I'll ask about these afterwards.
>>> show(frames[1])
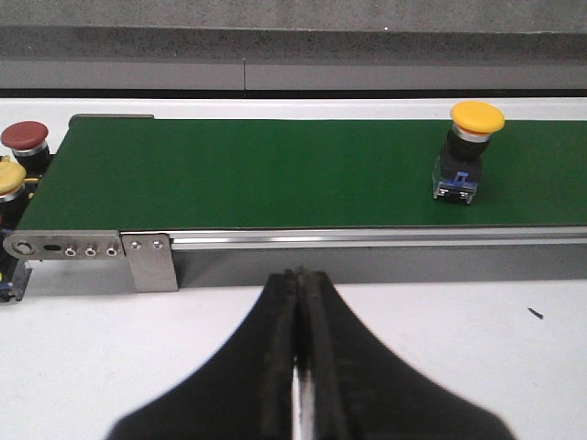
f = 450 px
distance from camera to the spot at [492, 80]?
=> That's 618 millimeters.
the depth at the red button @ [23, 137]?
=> It's about 398 millimeters away.
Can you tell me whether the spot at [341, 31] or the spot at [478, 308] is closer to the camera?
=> The spot at [478, 308] sits closer.
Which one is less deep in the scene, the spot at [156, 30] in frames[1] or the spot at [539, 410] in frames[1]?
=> The spot at [539, 410] in frames[1], it seems.
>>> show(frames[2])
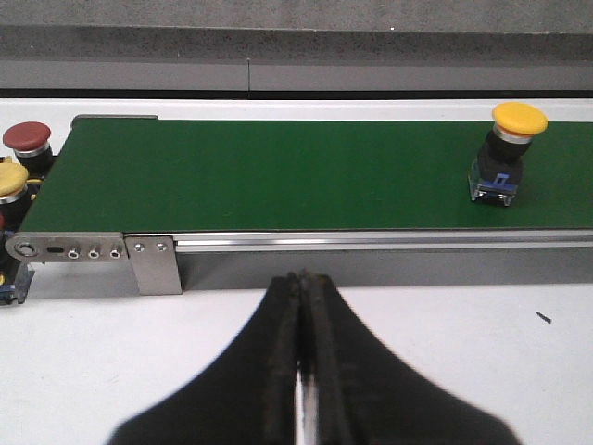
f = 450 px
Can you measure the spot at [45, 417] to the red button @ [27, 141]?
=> Looks like 227 millimeters.
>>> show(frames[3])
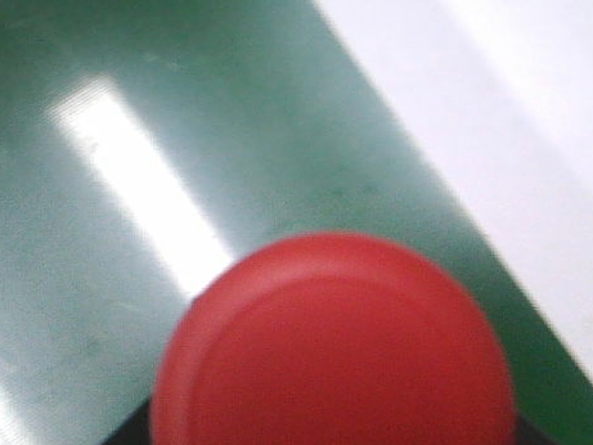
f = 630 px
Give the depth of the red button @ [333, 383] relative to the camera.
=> Maybe 66 millimeters.
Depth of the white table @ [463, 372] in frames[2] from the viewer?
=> Roughly 338 millimeters.
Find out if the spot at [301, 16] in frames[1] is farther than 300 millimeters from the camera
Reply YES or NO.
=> YES
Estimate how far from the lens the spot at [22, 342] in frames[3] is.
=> 183 millimeters.
